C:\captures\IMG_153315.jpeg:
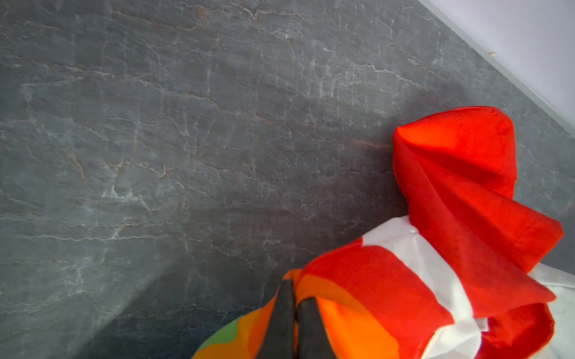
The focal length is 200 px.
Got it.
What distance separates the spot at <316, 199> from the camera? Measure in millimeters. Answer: 217 millimetres
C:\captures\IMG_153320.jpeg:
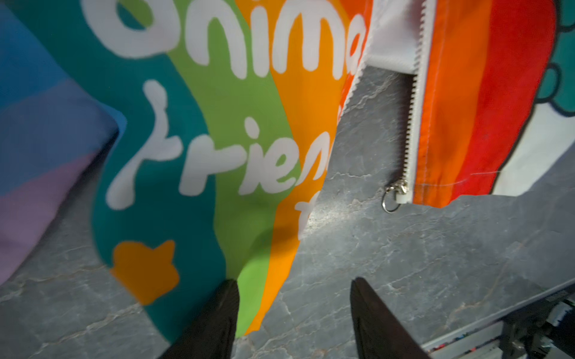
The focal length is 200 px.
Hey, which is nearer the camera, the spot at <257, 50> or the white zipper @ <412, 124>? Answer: the spot at <257, 50>
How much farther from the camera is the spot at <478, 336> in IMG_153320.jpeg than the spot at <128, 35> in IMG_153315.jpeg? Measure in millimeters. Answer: 91 millimetres
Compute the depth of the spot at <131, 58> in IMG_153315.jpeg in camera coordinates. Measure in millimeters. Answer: 166 millimetres
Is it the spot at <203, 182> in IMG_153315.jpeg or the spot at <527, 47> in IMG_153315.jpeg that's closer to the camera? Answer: the spot at <203, 182> in IMG_153315.jpeg
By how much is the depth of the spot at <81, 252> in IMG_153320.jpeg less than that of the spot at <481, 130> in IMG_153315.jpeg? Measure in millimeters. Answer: 125 millimetres
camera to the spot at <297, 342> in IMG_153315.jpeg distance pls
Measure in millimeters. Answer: 61 millimetres
